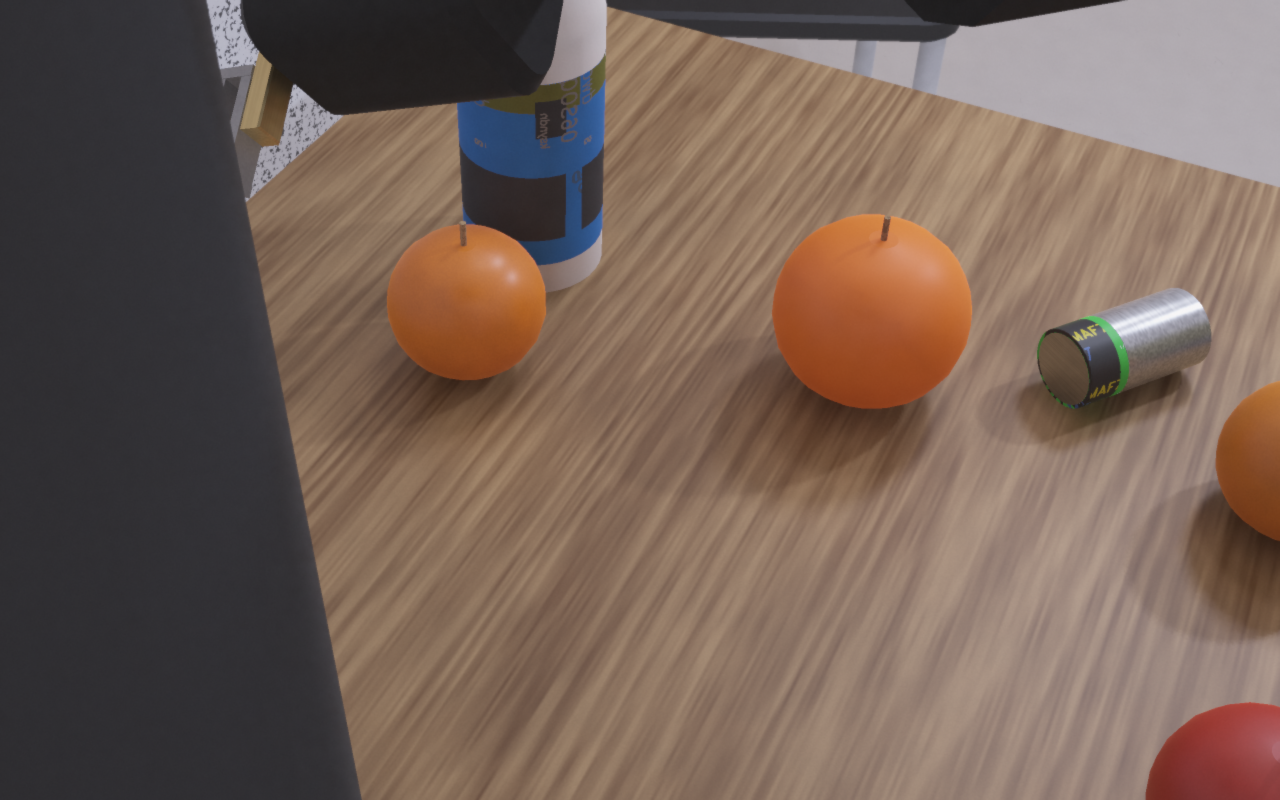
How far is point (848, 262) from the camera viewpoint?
22.95 inches

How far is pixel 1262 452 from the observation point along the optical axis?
1.808 ft

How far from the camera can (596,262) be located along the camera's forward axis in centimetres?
68.3

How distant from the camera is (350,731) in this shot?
50.6 centimetres

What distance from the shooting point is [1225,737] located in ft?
1.477

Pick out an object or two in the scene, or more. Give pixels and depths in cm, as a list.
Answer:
- battery [1123, 347]: 61.2 cm

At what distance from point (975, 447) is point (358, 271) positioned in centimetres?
27.0

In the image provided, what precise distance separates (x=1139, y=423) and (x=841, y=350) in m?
0.133

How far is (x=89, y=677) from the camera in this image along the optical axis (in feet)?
0.567

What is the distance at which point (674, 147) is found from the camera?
29.67 inches

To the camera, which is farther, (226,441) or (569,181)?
(569,181)

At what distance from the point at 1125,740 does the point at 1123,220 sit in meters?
0.292

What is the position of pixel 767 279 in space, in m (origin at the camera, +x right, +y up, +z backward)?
(0.055, 0.052, -0.682)

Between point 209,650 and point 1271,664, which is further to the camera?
point 1271,664

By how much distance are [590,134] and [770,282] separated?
0.351ft

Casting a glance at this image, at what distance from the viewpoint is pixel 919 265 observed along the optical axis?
1.911ft

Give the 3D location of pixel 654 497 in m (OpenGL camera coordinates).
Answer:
(0.005, -0.036, -0.586)

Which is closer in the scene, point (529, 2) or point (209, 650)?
point (209, 650)
